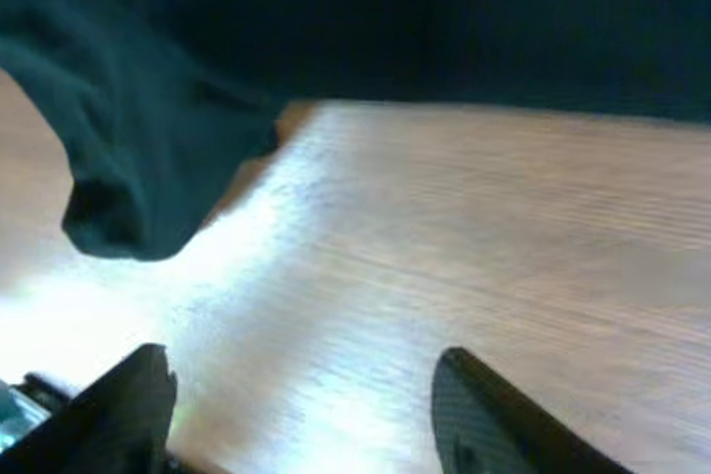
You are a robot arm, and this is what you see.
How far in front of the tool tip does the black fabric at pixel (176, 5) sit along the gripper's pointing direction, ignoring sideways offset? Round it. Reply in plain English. About 4 inches, forward only.
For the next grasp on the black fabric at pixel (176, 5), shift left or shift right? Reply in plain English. Easy: left.
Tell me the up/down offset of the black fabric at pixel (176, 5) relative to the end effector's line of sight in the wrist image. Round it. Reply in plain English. Go 2 inches up.
